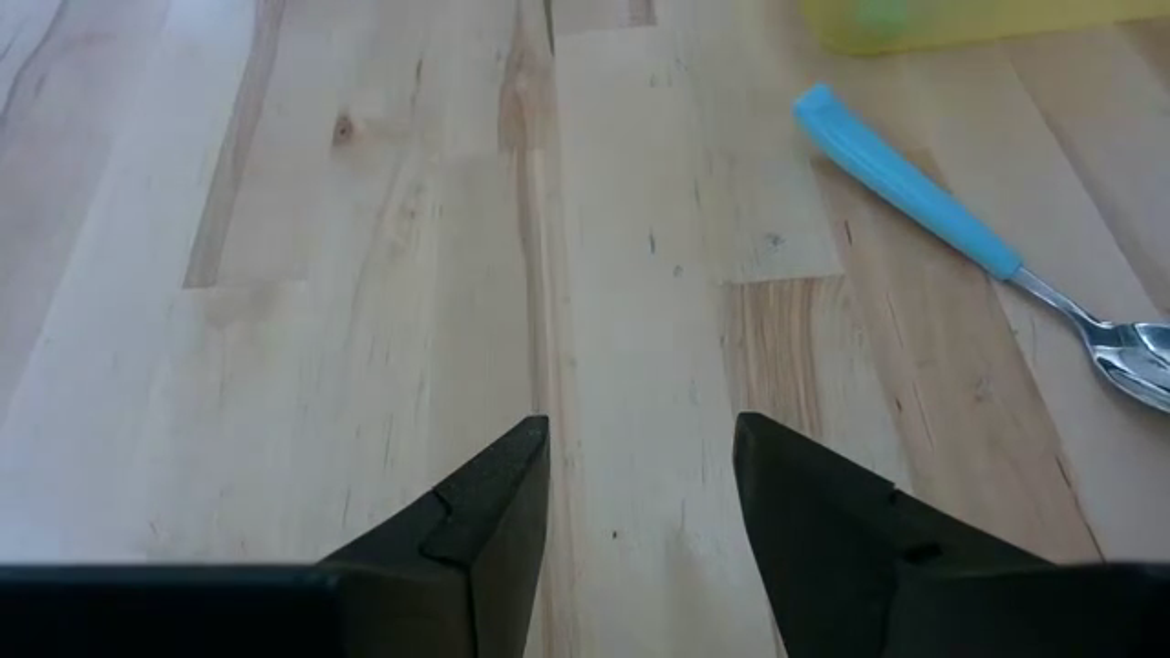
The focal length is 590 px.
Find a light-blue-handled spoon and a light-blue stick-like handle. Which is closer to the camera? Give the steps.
Light-blue-handled spoon: at (1127, 346), depth ~ 16.2 cm
Light-blue stick-like handle: at (847, 139), depth ~ 19.6 cm
Comparison: 16.2 < 19.6
Closer to the camera: light-blue-handled spoon
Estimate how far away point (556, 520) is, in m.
0.16
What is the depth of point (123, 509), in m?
0.17
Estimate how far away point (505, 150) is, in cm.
21.8
